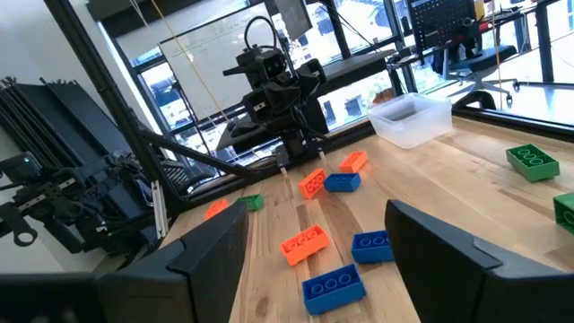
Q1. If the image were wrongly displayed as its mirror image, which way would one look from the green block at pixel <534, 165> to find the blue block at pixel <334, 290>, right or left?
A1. right

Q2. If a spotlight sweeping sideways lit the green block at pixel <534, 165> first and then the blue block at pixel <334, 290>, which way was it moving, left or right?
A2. left

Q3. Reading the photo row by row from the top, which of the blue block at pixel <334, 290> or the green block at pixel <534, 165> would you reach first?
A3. the green block

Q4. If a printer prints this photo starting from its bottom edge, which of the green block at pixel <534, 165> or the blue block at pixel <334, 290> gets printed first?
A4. the blue block

